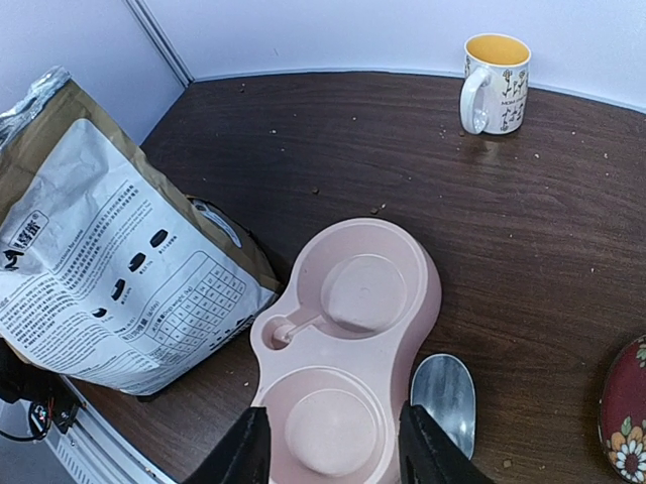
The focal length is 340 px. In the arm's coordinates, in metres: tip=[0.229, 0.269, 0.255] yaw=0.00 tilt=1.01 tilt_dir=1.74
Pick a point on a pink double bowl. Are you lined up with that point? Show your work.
Pink double bowl: at (337, 343)
Where the gripper would land, going straight down: (403, 428)
Error right in the picture ~ -0.048 m
Error up in the picture ~ 0.079 m
Picture right, in the arm's axes = (cos(yaw), sin(yaw)) = (cos(0.00), sin(0.00)) = (1.000, 0.000)
Picture up, in the arm's axes = (-sin(yaw), cos(yaw)) = (0.000, 1.000)
Move = error right * picture right + error up * picture up = -0.048 * (1.000, 0.000) + 0.079 * (0.000, 1.000) = (-0.048, 0.079) m
Target = tip + move = (0.229, 0.269) + (-0.048, 0.079) = (0.181, 0.348) m
Length of the move = sqrt((-0.048)**2 + 0.079**2) = 0.092 m
Lined up (within 0.02 m)? 0.092 >= 0.02, so no
